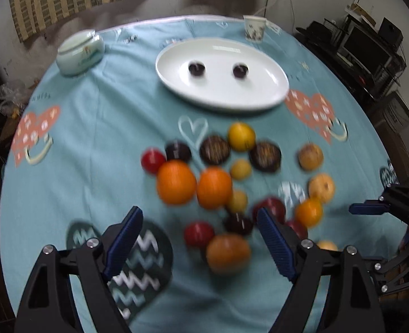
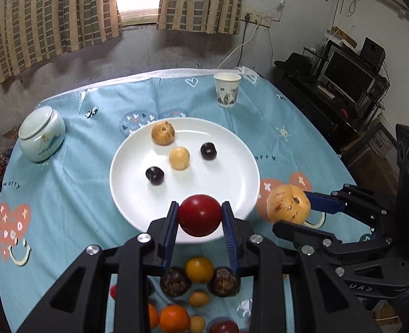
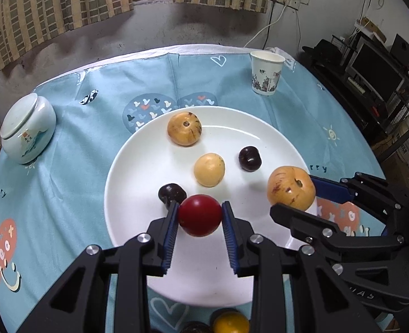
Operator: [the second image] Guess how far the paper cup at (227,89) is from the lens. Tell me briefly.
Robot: Roughly 0.403 m from the viewpoint.
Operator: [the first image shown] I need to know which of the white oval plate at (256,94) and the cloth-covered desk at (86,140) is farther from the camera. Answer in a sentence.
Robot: That would be the white oval plate.
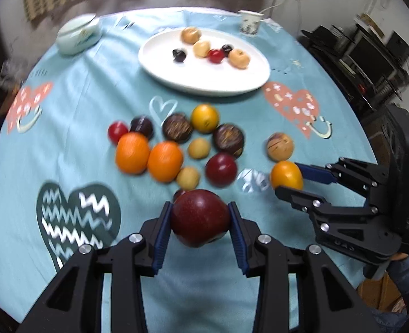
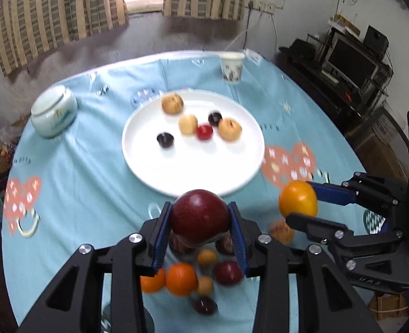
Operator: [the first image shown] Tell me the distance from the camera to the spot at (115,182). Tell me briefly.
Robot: 0.196 m, roughly.
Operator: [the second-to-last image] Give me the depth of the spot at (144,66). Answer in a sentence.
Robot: It's 0.231 m away.
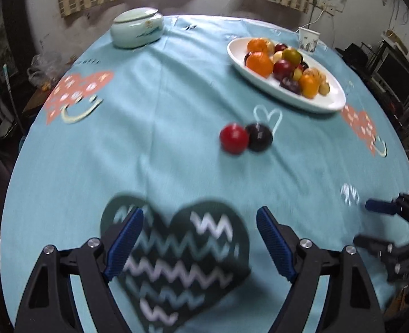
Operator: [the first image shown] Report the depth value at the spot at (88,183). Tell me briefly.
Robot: Approximately 0.189 m.
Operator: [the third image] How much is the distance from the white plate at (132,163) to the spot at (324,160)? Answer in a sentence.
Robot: They're about 0.304 m apart.
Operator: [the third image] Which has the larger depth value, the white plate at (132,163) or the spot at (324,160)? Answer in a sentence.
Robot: I think the spot at (324,160).
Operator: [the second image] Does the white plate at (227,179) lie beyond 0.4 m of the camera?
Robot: no
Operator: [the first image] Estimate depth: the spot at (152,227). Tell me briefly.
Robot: About 0.179 m.
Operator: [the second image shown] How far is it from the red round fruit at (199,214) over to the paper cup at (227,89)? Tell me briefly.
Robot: approx 0.376 m
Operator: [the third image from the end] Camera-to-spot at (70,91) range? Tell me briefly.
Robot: Roughly 0.229 m from the viewpoint.
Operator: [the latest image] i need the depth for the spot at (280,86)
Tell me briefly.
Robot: 0.237 m.
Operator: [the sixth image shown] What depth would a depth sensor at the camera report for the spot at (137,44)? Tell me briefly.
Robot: Depth: 0.299 m.
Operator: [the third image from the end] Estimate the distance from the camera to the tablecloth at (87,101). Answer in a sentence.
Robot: That's 0.227 m.
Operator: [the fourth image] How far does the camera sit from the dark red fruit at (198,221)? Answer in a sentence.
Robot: It's 0.096 m away.
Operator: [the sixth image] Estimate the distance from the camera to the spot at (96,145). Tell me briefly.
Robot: Somewhere near 0.175 m.
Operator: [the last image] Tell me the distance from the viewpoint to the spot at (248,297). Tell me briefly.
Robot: Approximately 0.117 m.
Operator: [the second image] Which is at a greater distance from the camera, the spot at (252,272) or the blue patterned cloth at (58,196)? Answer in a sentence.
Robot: My answer is the blue patterned cloth at (58,196).
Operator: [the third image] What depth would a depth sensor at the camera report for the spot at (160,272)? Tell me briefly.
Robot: Somewhere near 0.066 m.
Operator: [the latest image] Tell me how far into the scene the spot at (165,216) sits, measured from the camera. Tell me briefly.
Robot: Approximately 0.146 m.
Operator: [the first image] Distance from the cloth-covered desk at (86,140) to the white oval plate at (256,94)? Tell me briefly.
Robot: Roughly 0.293 m in a straight line.
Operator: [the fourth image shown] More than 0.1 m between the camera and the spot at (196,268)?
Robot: yes
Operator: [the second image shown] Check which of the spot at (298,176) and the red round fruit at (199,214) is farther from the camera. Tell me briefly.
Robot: The spot at (298,176), I'd say.
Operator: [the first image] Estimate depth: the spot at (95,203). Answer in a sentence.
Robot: The depth is 0.179 m.
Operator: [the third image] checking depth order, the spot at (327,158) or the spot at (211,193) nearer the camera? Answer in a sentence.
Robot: That would be the spot at (211,193).
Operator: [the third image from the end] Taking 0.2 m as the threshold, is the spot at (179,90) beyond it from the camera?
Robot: yes
